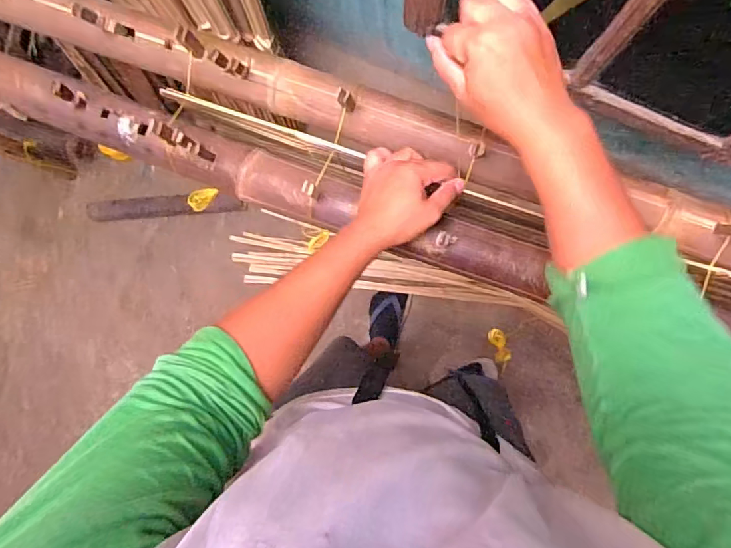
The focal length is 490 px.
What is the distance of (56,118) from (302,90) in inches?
13.39

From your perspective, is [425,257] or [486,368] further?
[486,368]

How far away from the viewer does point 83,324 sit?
5.297 ft

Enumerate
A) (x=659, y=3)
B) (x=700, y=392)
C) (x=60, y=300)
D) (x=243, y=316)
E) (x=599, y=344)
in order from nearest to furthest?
(x=700, y=392) → (x=599, y=344) → (x=243, y=316) → (x=659, y=3) → (x=60, y=300)

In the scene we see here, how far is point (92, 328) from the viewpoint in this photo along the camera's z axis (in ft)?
5.319

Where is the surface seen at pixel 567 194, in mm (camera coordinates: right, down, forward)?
(164, -64, 395)

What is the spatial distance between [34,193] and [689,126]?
173.8 centimetres

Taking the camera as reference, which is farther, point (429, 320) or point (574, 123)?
point (429, 320)

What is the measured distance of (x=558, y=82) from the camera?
1.311ft

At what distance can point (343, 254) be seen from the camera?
0.495 metres

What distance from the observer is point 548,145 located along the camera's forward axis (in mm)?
393

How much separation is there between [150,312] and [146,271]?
13.7 cm

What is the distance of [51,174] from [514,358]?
1.527 meters

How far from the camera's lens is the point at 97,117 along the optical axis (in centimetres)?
64.2

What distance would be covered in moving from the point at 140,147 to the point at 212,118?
0.337 feet

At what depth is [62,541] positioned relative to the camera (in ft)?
0.821

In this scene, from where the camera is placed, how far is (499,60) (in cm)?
38.2

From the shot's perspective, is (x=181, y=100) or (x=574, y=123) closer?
(x=574, y=123)

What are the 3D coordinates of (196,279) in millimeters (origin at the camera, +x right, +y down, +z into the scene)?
(-551, 18, 1596)

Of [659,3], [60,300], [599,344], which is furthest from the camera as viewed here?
[60,300]

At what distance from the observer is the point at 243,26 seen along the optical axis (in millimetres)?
990

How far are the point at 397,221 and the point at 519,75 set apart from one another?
0.623 ft

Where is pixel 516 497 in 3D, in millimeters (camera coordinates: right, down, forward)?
(111, 164, 360)
